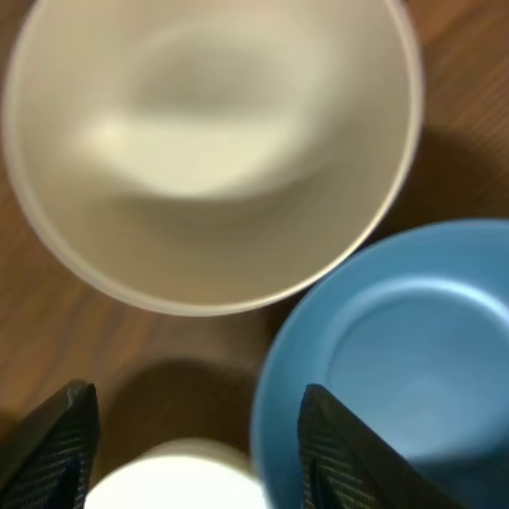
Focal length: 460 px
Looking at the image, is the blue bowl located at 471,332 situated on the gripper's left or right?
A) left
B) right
B
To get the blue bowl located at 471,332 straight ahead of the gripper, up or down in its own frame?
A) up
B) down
B
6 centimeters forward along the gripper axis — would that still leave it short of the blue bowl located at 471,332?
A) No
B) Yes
B
